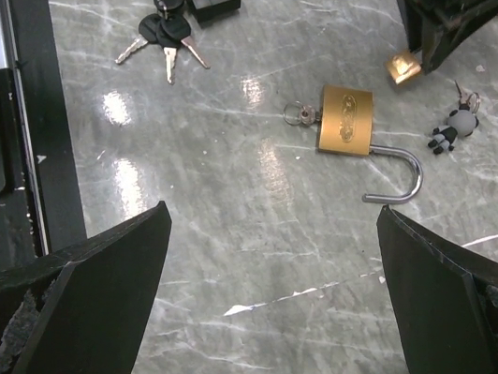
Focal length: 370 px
[request] The brass padlock located at [345, 116] or the thin metal key located at [148, 27]: which one is nearer the fingertips?
[reply] the brass padlock
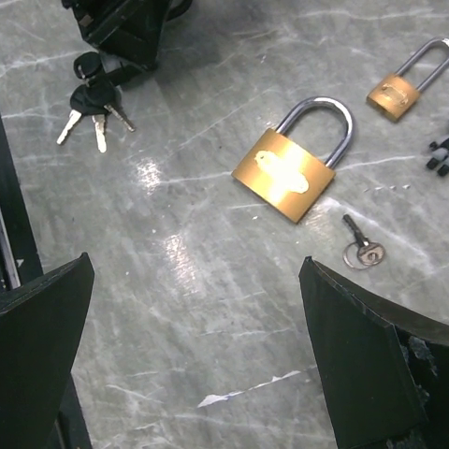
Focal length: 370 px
[request] The thin key located at [75, 116] or the brass padlock located at [279, 170]: which one is nearer the fingertips?
[reply] the brass padlock
